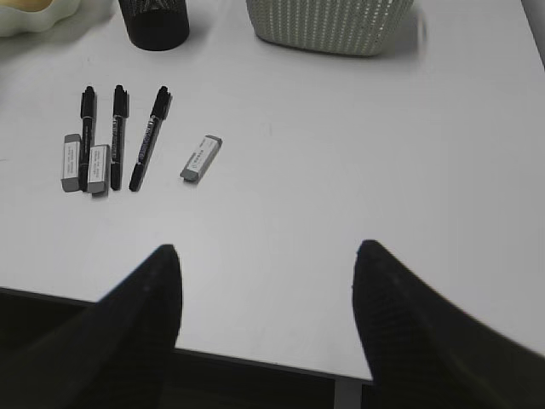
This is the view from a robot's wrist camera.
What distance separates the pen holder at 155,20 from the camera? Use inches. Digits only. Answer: 19.0
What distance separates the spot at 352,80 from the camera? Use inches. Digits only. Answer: 19.2
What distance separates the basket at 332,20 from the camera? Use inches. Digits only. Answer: 18.5
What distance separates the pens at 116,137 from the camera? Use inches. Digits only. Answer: 16.6
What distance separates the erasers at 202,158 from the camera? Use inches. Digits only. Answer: 15.9
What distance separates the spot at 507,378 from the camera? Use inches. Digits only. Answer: 2.4
